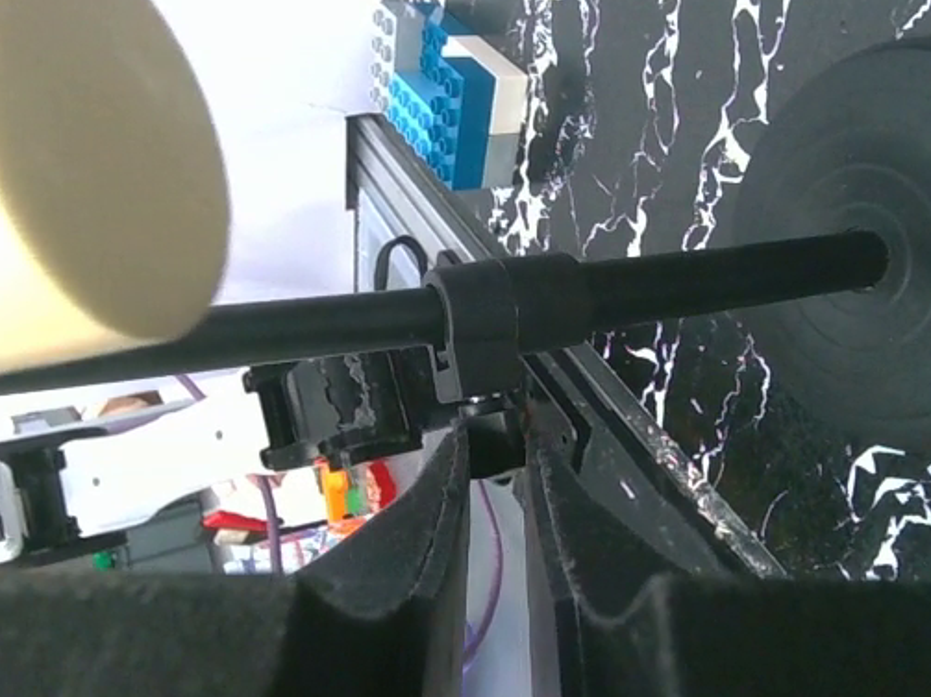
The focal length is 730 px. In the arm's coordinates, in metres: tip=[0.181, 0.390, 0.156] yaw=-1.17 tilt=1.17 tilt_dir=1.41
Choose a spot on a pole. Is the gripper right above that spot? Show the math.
Pole: pixel (693, 272)
Where the gripper would land: (904, 355)
Gap right in the picture ≈ -0.005 m
Gap up in the picture ≈ 0.030 m
Picture right, in the arm's axes = (cos(yaw), sin(yaw)) = (cos(-1.17), sin(-1.17)) = (0.390, -0.921)
Picture up, in the arm's axes = (-sin(yaw), cos(yaw)) = (0.921, 0.390)
Move = gap right * picture right + gap up * picture up = -0.005 * (0.390, -0.921) + 0.030 * (0.921, 0.390) = (0.026, 0.016) m
Goal = tip + move = (0.181, 0.390) + (0.026, 0.016) = (0.207, 0.406) m
Distance to move = sqrt(0.026^2 + 0.016^2) = 0.031 m
Lined up (within 0.02 m)? 0.031 >= 0.02, so no
